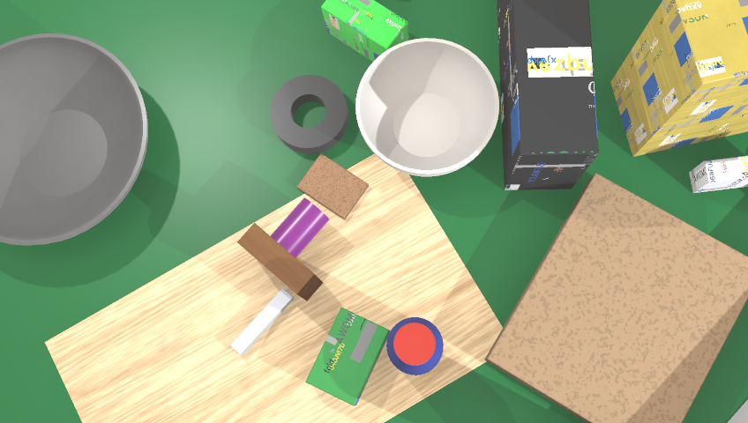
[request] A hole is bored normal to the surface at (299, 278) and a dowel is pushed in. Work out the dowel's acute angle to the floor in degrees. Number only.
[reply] 90
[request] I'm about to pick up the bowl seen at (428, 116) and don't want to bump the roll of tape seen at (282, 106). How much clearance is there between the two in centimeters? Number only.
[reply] 2
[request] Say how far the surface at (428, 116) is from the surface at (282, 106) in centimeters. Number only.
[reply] 13
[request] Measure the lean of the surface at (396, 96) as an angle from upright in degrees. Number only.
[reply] 43
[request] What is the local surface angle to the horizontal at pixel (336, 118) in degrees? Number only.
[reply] 0
